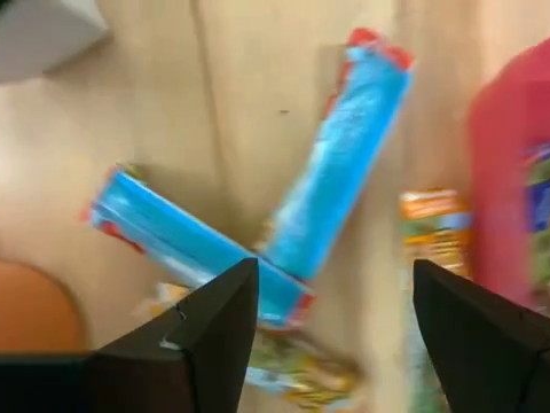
**Depth estimate for point [26, 305], please. Answer in meters. Leave out the unit.**
0.194

**Guess how far point [331, 395] is from the lens. Answer in meters. Leave out the unit.**
0.208

**What is the depth value of point [75, 309] in meters? Leave out the unit.**
0.229

**What's the z-distance of point [410, 34] from the camera in meters? Leave out the unit.**
0.183

**What depth does the camera see point [382, 63] at in meters? Leave out the unit.**
0.167

**0.5 m: is point [343, 339] farther than that from the camera? Write 1 for yes and 0 for no.**
0

